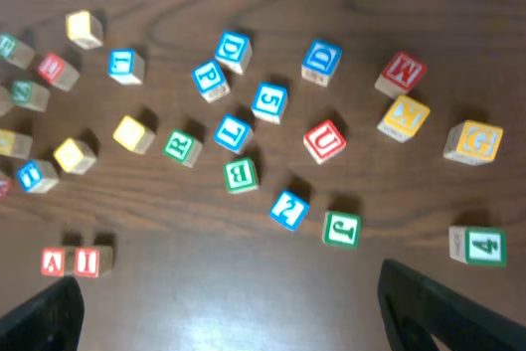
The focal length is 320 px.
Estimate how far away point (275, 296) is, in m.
0.343
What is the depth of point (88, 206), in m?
0.406
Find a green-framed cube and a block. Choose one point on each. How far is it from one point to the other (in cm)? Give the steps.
Green-framed cube: pixel (343, 224), depth ≈ 30.5 cm
Block: pixel (473, 140), depth ≈ 28.4 cm
Difference across the image ≈ 13.3 cm
Depth difference = 30.5 − 28.4 = 2.1 cm
Total distance = √(difference across the image² + depth difference²) = √(13.3² + 2.1²) = 13.5 cm
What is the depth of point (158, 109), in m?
0.395
